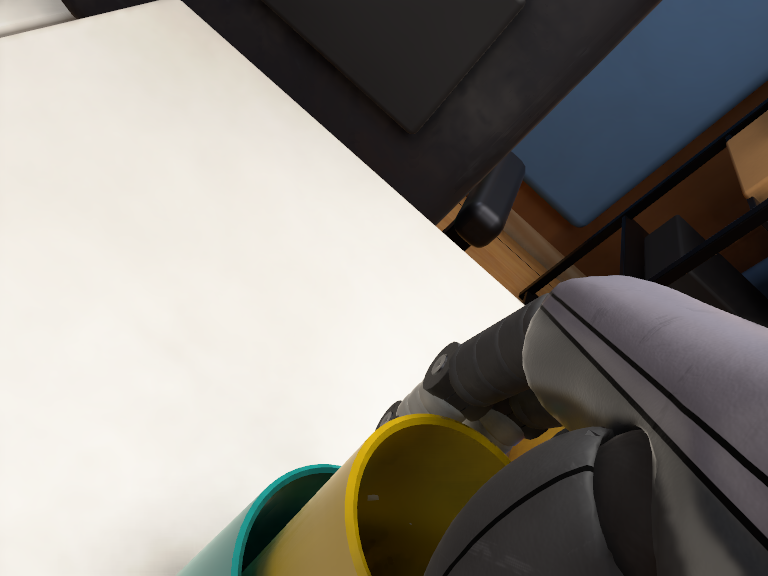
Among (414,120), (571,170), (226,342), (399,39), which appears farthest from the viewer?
(571,170)

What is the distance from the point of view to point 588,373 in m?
0.09

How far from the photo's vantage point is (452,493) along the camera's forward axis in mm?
165

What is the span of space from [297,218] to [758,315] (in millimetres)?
1595

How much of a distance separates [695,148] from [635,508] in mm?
2220

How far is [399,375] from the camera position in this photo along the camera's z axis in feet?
1.21

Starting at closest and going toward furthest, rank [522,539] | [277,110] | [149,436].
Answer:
[522,539]
[149,436]
[277,110]

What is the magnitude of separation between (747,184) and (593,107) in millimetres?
648

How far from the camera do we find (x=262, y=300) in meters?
0.34

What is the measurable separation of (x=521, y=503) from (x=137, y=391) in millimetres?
228

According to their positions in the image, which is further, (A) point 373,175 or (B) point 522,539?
(A) point 373,175

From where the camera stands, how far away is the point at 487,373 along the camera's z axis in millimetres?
144

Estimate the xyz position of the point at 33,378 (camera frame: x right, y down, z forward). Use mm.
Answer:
(-140, 36, 243)

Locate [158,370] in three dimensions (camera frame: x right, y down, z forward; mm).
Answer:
(-103, 38, 277)

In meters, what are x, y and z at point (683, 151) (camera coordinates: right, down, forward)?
(0.990, -0.451, 2.012)

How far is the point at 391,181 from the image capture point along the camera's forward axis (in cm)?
60.7

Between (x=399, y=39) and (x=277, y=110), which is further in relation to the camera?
(x=399, y=39)

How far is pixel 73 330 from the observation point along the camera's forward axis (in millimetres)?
264

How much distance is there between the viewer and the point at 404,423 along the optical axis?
0.14 meters

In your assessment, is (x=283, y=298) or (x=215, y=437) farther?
(x=283, y=298)

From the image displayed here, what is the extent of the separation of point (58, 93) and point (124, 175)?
0.06 meters

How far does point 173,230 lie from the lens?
1.081 ft

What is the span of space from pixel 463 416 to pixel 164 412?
0.519 feet
